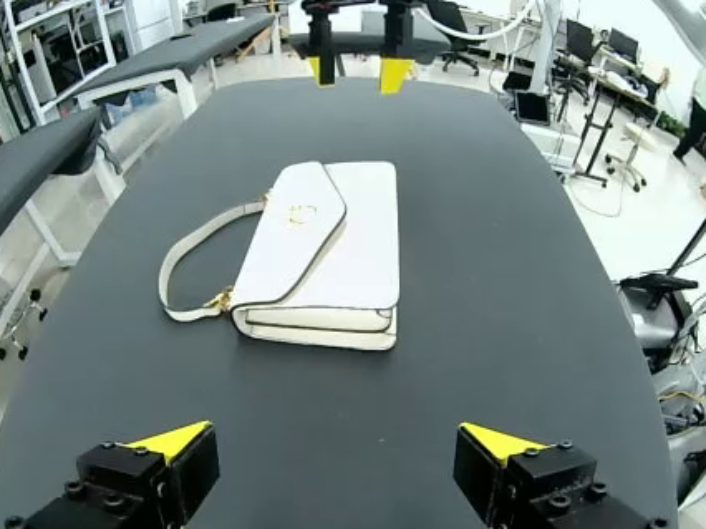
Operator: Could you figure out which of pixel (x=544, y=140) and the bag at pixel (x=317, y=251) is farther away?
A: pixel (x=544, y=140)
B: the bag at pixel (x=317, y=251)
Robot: A
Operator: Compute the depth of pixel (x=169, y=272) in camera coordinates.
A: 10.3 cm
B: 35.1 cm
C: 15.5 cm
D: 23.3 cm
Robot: B
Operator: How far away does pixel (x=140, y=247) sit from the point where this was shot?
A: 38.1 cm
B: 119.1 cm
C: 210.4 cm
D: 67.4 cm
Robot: A
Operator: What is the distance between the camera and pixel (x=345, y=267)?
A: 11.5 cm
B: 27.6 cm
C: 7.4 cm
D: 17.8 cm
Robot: B
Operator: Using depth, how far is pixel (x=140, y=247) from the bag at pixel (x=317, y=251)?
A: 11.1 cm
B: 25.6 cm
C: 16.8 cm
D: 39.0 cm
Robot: B
